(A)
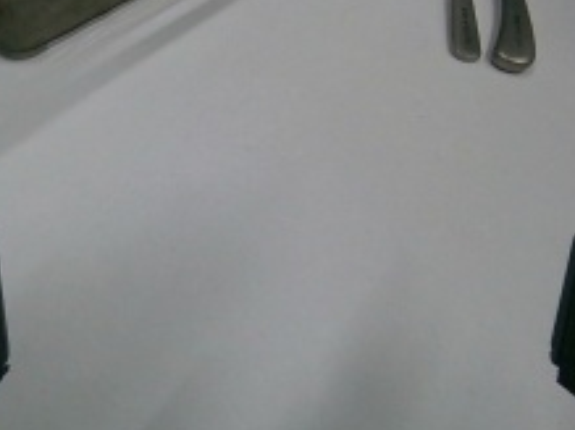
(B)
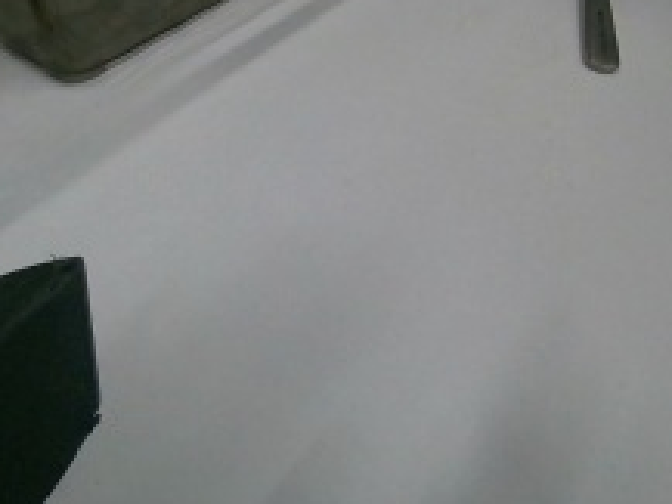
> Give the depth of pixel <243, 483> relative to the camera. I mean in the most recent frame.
Roughly 138mm.
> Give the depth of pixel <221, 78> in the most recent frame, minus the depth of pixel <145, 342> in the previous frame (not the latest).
82mm.
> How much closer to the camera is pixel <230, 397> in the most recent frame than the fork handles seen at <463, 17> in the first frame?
131mm.
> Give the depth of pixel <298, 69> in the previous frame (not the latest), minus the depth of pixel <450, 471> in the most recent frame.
92mm.
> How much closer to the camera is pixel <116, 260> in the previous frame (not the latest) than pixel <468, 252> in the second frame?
26mm.
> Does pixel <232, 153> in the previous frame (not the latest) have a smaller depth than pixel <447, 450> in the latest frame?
No.
